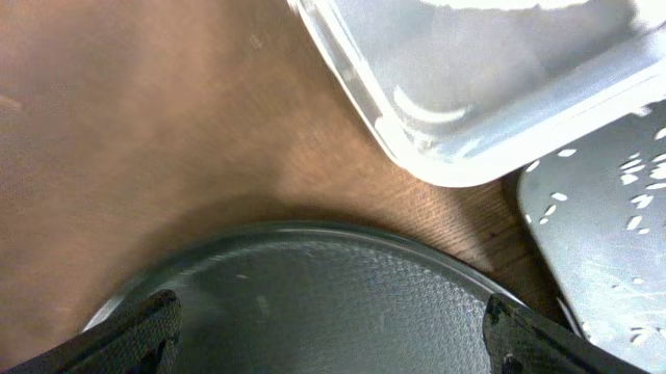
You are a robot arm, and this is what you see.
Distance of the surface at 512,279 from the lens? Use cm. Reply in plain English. The surface at 512,279 sits 19.4 cm from the camera.
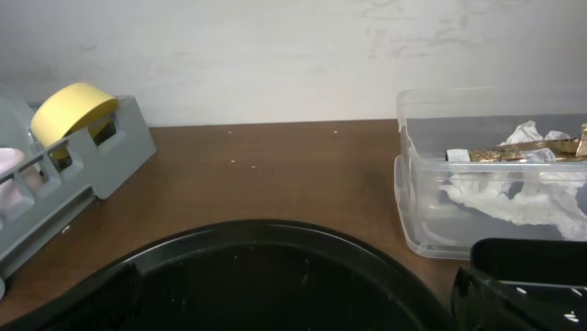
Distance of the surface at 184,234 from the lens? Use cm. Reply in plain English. The surface at 184,234 sits 35.3 cm from the camera.
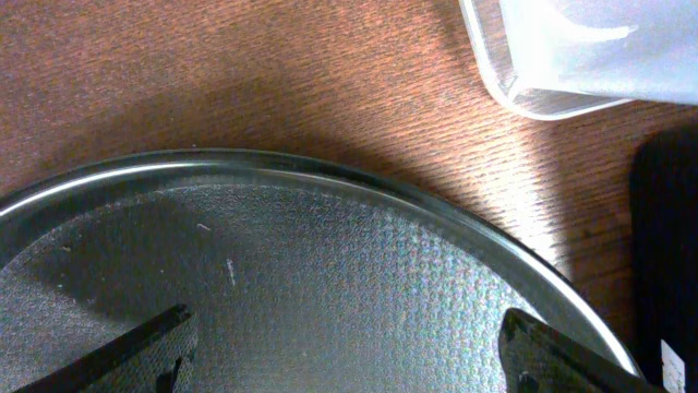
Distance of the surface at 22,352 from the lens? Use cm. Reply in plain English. The surface at 22,352 sits 16.6 cm from the camera.
